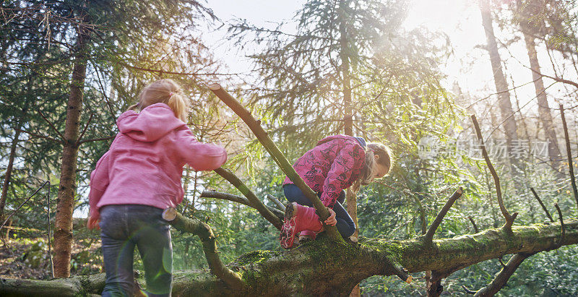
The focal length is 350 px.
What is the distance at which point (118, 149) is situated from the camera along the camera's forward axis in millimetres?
1805

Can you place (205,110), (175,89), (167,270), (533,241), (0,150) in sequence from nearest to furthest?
(167,270) < (175,89) < (533,241) < (205,110) < (0,150)

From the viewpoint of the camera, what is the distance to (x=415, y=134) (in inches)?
219

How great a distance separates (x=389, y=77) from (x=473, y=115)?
181 centimetres

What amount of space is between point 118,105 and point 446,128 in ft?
16.6

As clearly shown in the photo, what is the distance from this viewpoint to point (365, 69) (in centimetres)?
530

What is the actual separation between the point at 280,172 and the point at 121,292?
494 cm

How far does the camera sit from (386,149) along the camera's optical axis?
3.13 meters

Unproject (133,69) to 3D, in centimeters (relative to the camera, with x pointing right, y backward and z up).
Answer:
(-205, -466, 104)

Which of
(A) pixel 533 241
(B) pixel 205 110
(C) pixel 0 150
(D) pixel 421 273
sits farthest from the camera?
(D) pixel 421 273

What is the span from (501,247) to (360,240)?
190 cm

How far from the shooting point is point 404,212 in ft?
19.7

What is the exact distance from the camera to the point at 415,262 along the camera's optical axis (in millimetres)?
3268

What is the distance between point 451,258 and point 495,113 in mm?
13460

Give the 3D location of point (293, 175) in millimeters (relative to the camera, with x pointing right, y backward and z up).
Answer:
(26, -1994, -150)

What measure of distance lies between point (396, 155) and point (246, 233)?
5.96 meters

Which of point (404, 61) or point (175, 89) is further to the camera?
point (404, 61)

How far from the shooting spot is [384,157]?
10.2ft

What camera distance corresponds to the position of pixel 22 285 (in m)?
1.48

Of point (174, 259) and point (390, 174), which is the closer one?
point (390, 174)

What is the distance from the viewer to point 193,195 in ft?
20.7

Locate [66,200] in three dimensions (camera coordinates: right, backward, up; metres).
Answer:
(-2.95, -4.70, -0.69)

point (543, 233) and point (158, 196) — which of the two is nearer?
point (158, 196)
